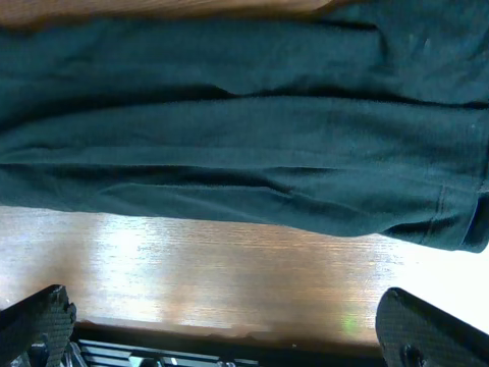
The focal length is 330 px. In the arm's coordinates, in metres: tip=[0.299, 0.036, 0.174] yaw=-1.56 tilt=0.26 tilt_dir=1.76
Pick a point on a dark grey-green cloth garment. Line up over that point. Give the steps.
Dark grey-green cloth garment: at (341, 125)
Spot straight below the gripper: (286, 126)
Error right in the picture ≈ 0.039 m
Error up in the picture ≈ 0.004 m
Picture right, in the arm's axes = (cos(yaw), sin(yaw)) = (cos(-1.56), sin(-1.56)) = (0.011, -1.000)
Picture up, in the arm's axes = (-sin(yaw), cos(yaw)) = (1.000, 0.011)
Move = error right × picture right + error up × picture up = 0.039 × (0.011, -1.000) + 0.004 × (1.000, 0.011) = (0.004, -0.039) m
New position = tip + move = (0.299, 0.036) + (0.004, -0.039) = (0.303, -0.003) m
Distance to move = √(0.004² + (-0.039)²) = 0.039 m
Lined up already (within 0.02 m)? 0.039 ≥ 0.02, so no
